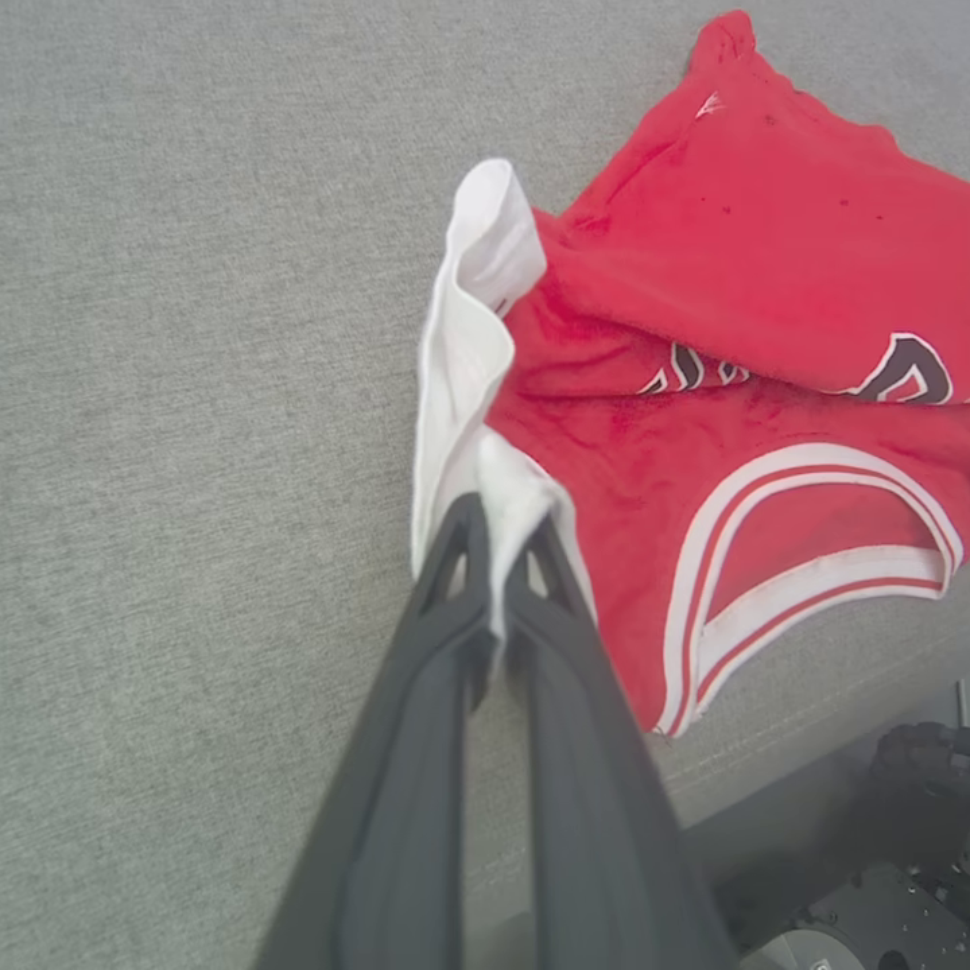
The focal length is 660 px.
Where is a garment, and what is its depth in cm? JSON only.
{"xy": [803, 372], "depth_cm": 25.5}
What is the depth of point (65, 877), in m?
0.177
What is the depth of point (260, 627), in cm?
20.7
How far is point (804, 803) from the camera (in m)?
0.581
